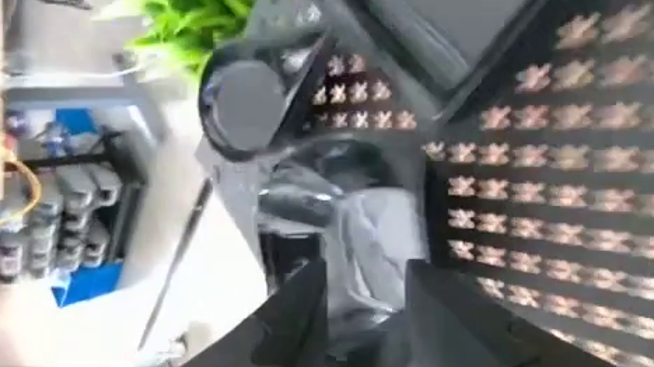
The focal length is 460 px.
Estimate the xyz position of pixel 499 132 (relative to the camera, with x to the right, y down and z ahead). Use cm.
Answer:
(5.3, -1.6, 14.1)

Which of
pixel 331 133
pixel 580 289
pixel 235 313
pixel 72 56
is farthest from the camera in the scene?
pixel 72 56

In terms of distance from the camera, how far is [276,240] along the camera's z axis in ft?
0.614

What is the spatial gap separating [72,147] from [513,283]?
3.202 metres

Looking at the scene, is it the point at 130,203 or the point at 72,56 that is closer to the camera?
the point at 130,203

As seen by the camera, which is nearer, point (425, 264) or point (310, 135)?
point (425, 264)

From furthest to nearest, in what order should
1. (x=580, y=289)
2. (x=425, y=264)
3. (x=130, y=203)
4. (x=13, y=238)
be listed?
(x=130, y=203)
(x=13, y=238)
(x=580, y=289)
(x=425, y=264)

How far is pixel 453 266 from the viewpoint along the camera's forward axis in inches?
6.32

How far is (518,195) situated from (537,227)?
11 mm

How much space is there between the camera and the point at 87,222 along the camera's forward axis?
2831 millimetres

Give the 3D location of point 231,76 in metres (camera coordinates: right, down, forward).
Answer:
(-0.045, -0.050, 0.215)

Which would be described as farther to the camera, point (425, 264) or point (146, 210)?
point (146, 210)

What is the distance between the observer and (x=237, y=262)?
2194mm

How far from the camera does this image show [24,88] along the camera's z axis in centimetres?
226.6

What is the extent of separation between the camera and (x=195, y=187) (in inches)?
94.09

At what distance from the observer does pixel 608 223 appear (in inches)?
4.80

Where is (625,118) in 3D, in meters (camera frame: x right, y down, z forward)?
(0.076, -0.017, 0.116)

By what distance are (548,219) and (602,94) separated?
0.038 metres

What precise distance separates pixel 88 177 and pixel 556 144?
2.952 metres

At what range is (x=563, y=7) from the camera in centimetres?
12.1

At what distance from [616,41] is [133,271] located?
3476mm

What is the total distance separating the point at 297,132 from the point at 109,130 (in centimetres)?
314.7

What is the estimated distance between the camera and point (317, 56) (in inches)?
7.21
